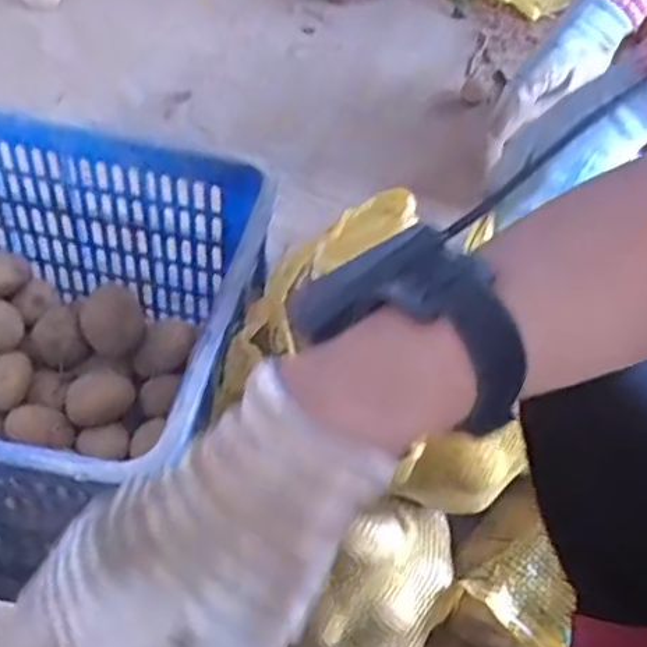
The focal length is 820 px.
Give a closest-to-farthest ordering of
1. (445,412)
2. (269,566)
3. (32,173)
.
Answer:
(269,566) < (445,412) < (32,173)

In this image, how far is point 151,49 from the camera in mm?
1374

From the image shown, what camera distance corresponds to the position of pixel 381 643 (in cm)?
70.1

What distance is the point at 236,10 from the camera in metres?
1.481

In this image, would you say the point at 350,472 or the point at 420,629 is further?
the point at 420,629

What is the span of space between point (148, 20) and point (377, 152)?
46.9cm

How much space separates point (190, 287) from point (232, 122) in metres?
0.448

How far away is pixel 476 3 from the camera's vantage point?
5.031 feet

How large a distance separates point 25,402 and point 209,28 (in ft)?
2.747

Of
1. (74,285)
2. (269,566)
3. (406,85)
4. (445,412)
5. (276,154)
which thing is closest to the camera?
(269,566)

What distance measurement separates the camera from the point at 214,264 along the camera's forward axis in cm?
86.6

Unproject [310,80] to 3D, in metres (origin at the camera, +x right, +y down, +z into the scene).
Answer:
(-0.021, -0.406, 1.372)

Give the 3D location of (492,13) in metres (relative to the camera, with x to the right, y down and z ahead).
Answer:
(0.314, -0.574, 1.511)

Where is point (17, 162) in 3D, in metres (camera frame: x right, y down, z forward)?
(-0.302, -0.159, 0.819)

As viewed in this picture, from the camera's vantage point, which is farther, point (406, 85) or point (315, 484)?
point (406, 85)

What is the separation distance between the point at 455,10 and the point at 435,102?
0.891ft

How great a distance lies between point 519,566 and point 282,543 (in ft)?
1.777

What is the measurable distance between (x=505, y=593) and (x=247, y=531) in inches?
21.13

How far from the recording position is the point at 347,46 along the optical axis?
1427 mm

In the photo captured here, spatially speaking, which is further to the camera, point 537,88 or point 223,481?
point 537,88

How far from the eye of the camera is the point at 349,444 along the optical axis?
0.800 ft

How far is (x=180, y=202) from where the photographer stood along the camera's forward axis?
808 millimetres

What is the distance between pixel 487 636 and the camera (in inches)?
28.73
